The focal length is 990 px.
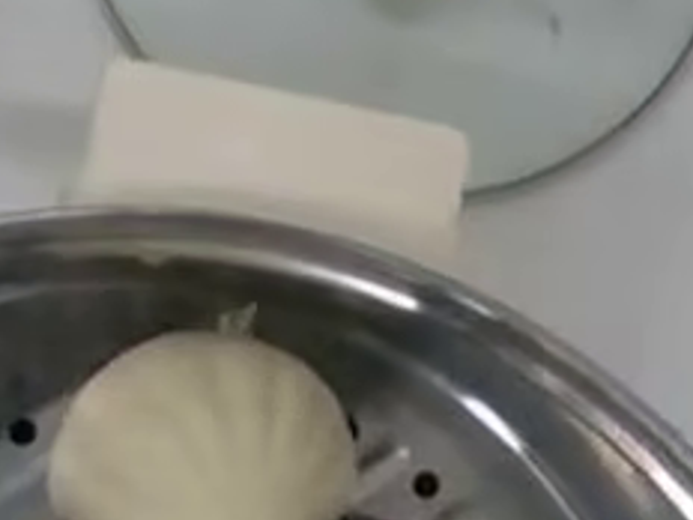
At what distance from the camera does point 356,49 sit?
0.418 m

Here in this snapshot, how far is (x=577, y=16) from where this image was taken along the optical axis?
43.2 centimetres

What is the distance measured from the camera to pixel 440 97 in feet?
1.380

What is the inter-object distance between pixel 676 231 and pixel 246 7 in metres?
0.199

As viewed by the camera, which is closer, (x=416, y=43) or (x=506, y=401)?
(x=506, y=401)

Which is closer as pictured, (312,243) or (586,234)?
(312,243)

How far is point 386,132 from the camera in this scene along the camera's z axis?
0.211 m

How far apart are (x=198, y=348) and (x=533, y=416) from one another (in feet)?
0.253

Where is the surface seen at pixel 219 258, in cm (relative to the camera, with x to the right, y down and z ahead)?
(-2.6, 0.0, 19.7)

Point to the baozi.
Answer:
(198, 464)

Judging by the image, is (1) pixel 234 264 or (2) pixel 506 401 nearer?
(1) pixel 234 264

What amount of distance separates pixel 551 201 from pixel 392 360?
19.3cm

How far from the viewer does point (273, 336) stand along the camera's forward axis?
0.251m

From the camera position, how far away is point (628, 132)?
435mm

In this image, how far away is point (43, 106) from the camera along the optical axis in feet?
1.307

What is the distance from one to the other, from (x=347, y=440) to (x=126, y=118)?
9.4 cm

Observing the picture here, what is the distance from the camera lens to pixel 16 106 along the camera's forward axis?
0.396m

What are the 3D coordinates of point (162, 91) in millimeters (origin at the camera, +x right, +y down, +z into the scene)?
(-38, -35, 201)
